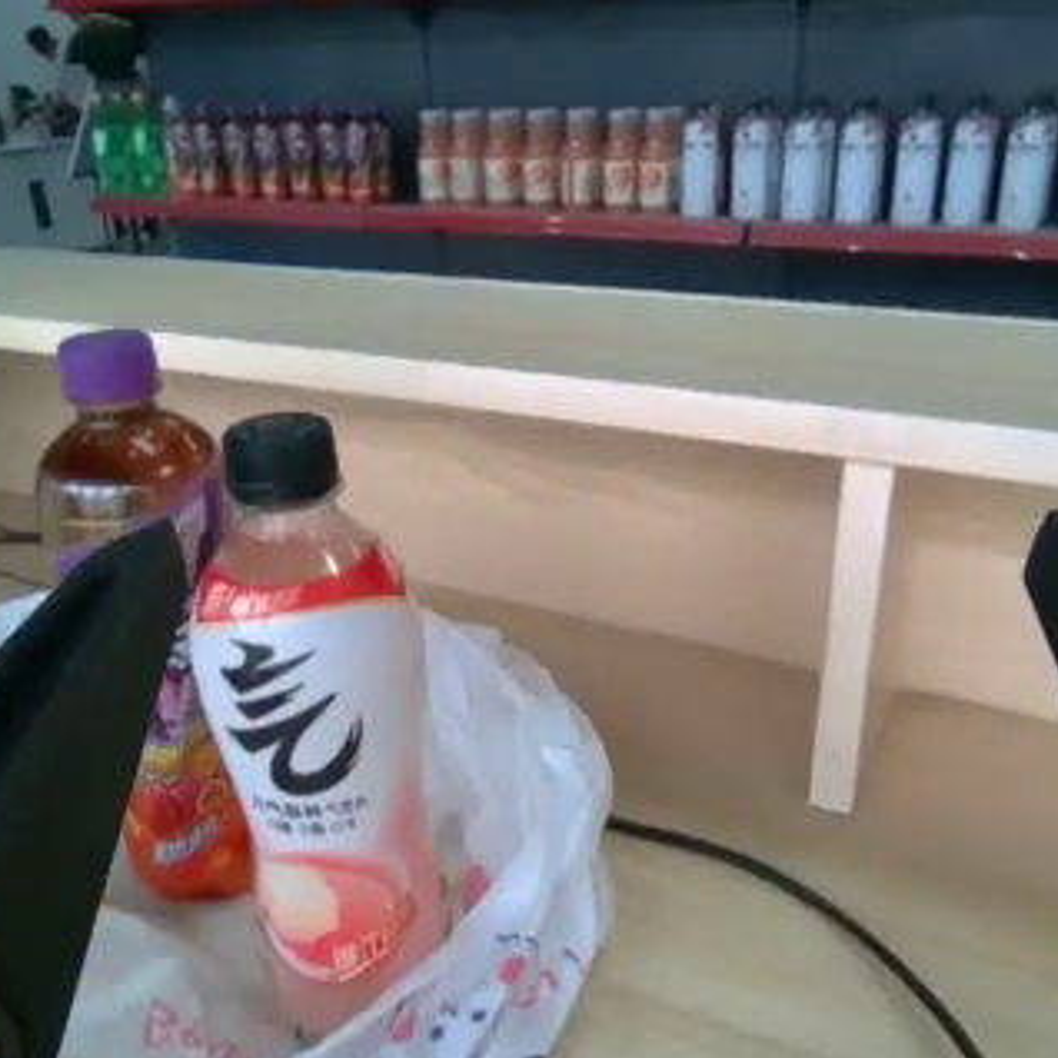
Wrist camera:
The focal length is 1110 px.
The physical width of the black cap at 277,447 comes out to 0.029 meters.
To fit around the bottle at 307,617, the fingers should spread 0.058 meters.
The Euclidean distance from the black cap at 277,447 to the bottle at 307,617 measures 0.045 meters.
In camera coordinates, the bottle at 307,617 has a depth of 0.292 meters.
